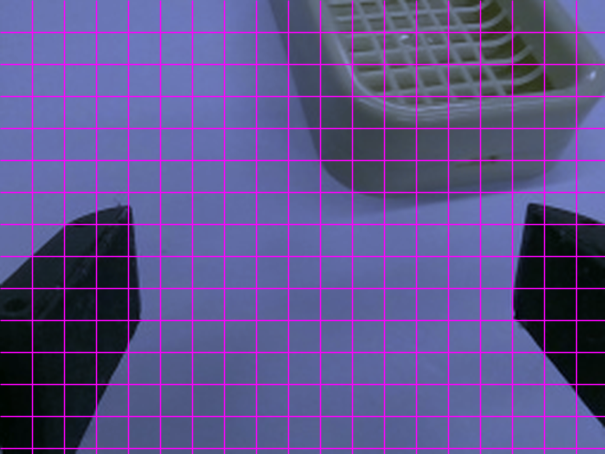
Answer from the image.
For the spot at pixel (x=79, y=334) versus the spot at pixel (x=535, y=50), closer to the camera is the spot at pixel (x=79, y=334).
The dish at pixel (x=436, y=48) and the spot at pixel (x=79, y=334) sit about 15 centimetres from each other.
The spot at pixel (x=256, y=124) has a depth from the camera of 17 centimetres.
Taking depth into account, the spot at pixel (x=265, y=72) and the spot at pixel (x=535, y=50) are 9 centimetres apart.
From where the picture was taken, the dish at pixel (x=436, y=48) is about 18 centimetres away.
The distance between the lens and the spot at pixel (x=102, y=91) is 18 centimetres.
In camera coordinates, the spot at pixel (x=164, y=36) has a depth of 19 centimetres.
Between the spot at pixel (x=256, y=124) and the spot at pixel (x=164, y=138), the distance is 3 centimetres.
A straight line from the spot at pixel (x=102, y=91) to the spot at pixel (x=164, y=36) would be 4 centimetres long.
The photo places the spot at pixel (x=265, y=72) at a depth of 19 centimetres.
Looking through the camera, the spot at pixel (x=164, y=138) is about 17 centimetres away.
